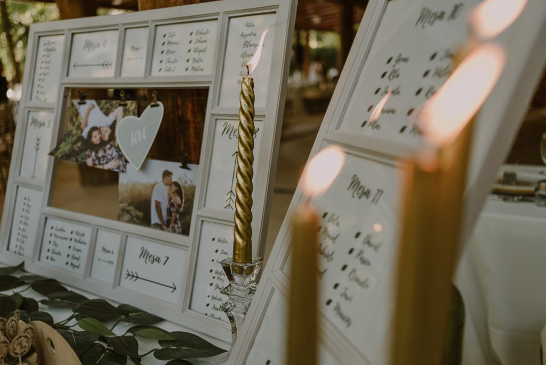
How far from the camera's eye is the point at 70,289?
1.14 meters

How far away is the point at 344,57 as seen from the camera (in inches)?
400

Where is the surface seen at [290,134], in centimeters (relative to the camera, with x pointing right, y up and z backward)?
(35, 95, -898)

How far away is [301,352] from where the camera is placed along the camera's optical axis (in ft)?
0.69

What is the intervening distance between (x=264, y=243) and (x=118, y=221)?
445 millimetres

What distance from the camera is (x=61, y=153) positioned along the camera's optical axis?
1241mm

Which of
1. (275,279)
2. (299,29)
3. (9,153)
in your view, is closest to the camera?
(275,279)

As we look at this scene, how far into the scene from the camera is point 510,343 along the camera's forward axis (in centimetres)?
131

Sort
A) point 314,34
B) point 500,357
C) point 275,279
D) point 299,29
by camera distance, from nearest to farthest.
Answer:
point 275,279 < point 500,357 < point 299,29 < point 314,34

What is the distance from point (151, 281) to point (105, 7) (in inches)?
329

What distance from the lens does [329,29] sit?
15500mm

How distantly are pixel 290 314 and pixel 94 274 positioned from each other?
3.41 ft

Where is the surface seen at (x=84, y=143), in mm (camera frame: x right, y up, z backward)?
(-494, 103, -1199)

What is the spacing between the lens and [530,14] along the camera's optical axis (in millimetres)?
321

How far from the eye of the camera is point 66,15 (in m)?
2.56

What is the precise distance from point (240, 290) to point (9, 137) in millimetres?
4543

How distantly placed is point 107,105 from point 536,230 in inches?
46.7

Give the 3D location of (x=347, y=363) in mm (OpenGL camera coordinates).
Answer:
(72, -174, -440)

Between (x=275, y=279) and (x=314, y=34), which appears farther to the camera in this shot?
(x=314, y=34)

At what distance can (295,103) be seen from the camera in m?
10.6

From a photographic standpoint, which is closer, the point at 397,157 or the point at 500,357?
the point at 397,157

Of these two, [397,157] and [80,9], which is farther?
[80,9]

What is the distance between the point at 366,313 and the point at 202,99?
0.80 metres
